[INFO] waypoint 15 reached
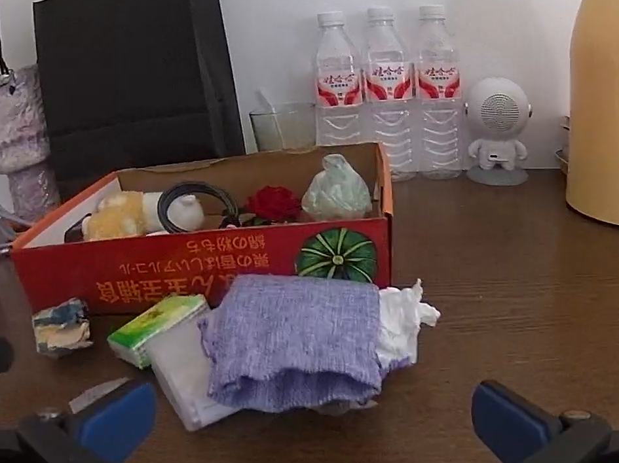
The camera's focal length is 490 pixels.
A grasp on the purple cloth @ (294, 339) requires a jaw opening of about 9 cm.
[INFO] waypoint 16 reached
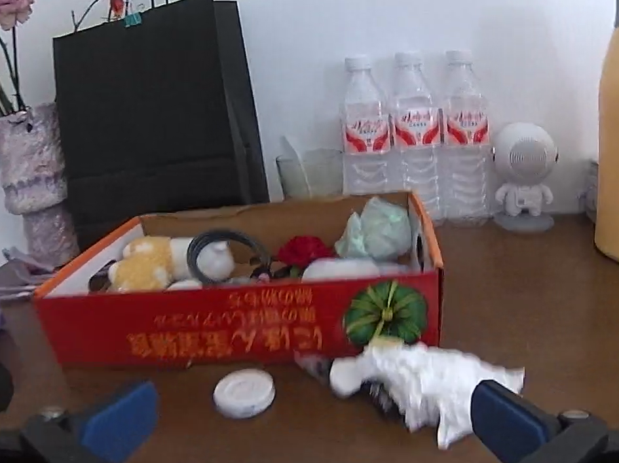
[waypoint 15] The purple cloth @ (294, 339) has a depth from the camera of 24 cm.
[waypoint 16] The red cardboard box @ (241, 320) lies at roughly 34 cm from the camera.
